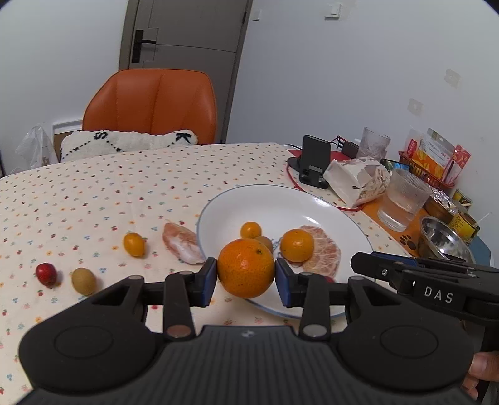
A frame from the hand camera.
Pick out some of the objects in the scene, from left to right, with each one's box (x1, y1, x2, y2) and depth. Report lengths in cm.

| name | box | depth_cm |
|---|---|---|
| orange leather chair | [82, 69, 217, 144] | 69.0 |
| snack packet | [162, 222, 205, 264] | 23.5 |
| white plate | [197, 184, 372, 318] | 31.9 |
| peeled citrus segment | [300, 226, 341, 278] | 24.5 |
| white paper bag | [323, 157, 391, 208] | 37.2 |
| clear drinking glass | [356, 127, 390, 161] | 49.5 |
| clear drinking glass | [378, 169, 431, 232] | 34.2 |
| snack packet | [411, 128, 454, 179] | 56.4 |
| metal bowl | [418, 216, 475, 263] | 32.7 |

